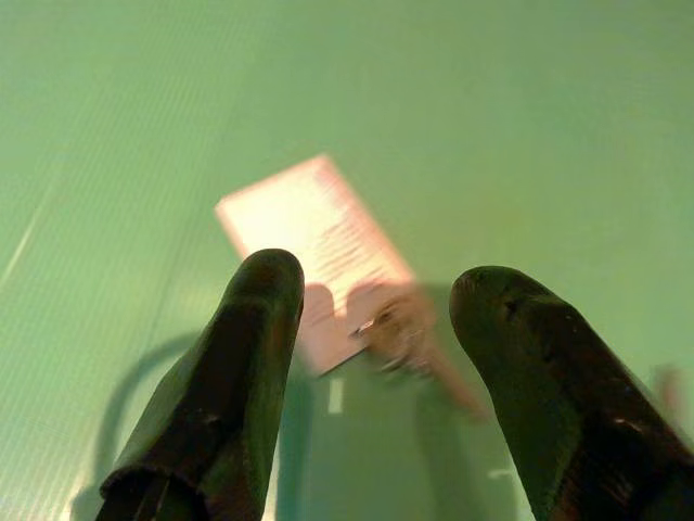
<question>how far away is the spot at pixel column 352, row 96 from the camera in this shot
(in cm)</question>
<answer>18.4 centimetres</answer>
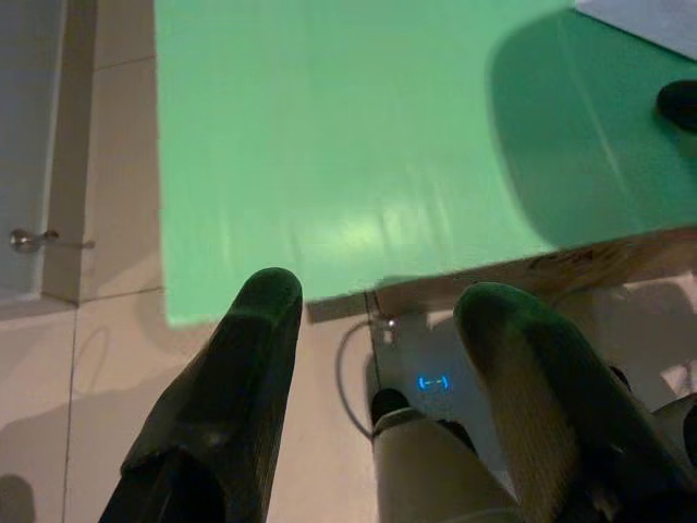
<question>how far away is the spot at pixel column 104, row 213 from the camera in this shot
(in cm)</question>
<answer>83.3 centimetres</answer>
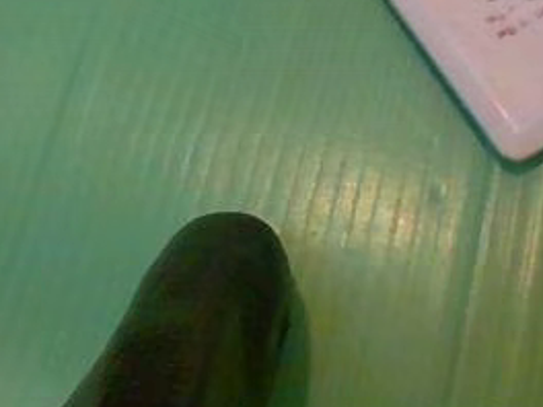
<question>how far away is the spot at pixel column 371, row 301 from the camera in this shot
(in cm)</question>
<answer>10.6 centimetres</answer>
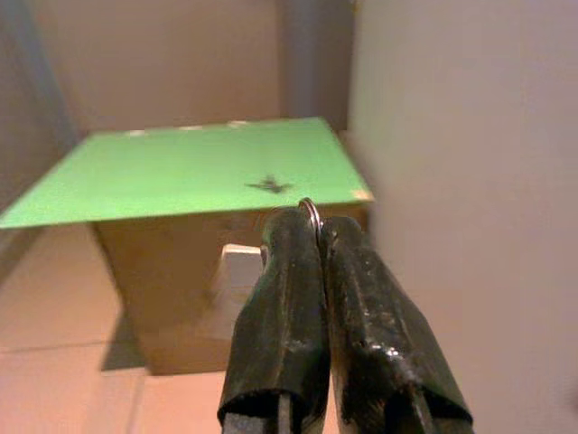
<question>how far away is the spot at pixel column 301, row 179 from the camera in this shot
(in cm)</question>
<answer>65.9 centimetres</answer>
